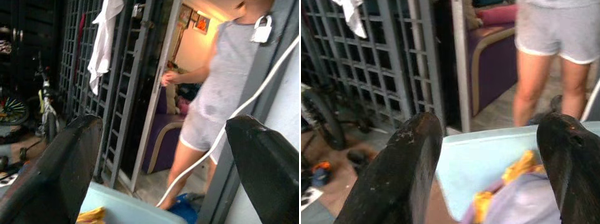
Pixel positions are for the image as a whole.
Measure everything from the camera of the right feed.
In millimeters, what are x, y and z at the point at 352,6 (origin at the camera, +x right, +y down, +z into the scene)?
(-420, -456, 1126)

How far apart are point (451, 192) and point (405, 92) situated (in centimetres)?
79.3

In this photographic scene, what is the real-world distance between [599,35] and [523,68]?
26.3 cm

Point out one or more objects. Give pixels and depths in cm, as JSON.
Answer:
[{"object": "grey garment", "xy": [519, 223], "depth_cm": 26.0}]

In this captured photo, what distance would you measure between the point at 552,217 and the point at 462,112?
973mm

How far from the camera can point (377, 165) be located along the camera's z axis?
0.067 metres

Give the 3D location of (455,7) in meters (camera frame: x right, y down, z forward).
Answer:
(0.022, -0.429, 1.036)

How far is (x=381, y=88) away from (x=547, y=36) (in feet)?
2.798

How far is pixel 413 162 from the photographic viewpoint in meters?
0.067

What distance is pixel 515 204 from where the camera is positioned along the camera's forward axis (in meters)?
0.274

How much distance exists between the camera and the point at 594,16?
0.687 m

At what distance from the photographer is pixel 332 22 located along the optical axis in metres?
1.367

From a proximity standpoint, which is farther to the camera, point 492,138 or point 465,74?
point 465,74

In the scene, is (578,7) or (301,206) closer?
(578,7)

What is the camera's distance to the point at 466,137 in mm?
417

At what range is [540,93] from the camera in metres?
0.938

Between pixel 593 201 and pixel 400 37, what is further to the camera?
pixel 400 37

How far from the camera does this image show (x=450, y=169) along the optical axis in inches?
16.82
